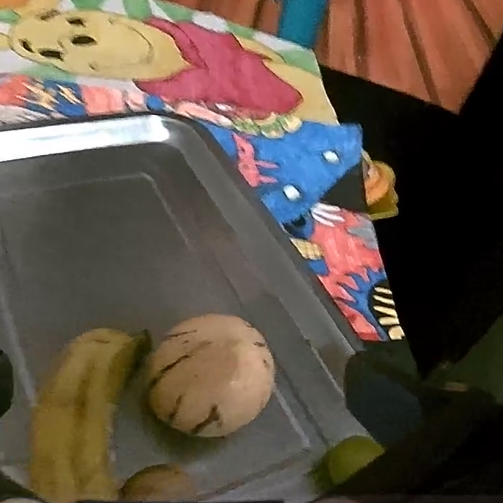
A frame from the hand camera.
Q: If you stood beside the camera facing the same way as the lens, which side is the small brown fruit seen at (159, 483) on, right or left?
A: Left.
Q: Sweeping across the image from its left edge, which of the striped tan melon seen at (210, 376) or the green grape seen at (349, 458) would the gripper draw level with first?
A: The striped tan melon.
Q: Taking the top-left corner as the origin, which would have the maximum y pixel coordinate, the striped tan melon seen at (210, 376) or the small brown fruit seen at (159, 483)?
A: The small brown fruit.
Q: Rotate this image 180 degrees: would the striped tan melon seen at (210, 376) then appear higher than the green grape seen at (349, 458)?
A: No.
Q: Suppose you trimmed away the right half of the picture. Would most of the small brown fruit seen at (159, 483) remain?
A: Yes.
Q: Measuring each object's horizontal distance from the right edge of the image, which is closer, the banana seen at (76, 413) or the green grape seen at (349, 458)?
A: The green grape.
